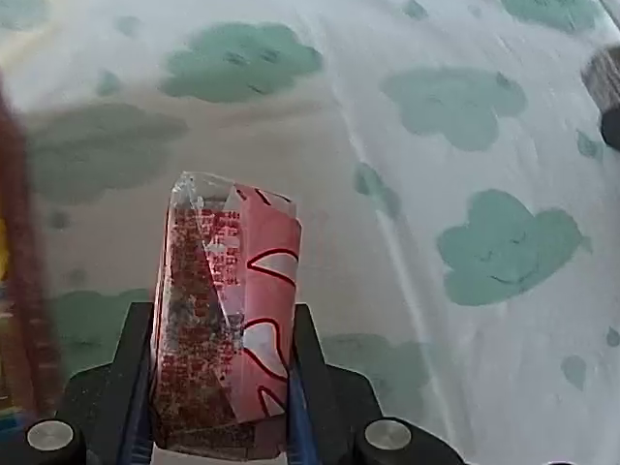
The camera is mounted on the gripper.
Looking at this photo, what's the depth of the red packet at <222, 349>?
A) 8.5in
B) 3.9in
B) 3.9in
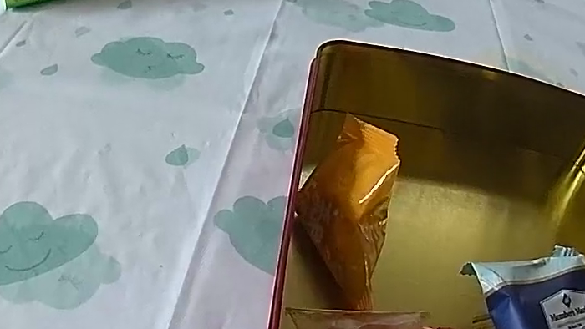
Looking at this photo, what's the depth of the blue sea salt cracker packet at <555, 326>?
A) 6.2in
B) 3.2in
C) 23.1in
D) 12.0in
A) 6.2in
